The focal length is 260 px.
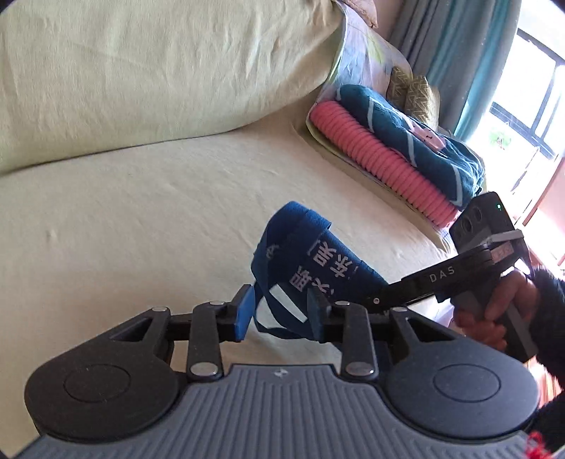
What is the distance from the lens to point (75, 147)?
0.347 meters

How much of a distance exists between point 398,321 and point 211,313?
67 mm

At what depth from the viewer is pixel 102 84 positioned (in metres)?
0.308

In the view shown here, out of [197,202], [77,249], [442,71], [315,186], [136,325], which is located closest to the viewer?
[136,325]

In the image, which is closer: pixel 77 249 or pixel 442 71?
pixel 77 249

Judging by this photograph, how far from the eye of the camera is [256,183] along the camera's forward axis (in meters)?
0.478

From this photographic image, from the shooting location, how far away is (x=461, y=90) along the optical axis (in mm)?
1170

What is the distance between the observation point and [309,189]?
514 millimetres

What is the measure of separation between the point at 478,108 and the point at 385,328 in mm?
1740

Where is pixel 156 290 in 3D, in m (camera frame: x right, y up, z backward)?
(-0.145, -0.063, -0.266)

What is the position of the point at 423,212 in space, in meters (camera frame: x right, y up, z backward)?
(0.338, 0.051, -0.586)

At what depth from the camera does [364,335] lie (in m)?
0.077

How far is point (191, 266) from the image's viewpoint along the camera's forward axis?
1.005 feet

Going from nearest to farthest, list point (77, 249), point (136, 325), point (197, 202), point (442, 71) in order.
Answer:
point (136, 325), point (77, 249), point (197, 202), point (442, 71)

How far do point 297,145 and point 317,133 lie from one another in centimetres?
9.3

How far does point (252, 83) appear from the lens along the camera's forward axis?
54.6cm

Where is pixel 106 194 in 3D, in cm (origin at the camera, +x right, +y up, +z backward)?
(-28.0, 6.2, -34.1)

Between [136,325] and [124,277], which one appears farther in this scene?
[124,277]

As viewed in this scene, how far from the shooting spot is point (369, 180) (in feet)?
2.100

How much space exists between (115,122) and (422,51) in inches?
69.21

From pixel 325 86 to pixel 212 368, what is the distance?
0.765m

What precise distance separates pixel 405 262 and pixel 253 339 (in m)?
0.312

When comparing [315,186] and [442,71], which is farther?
[442,71]
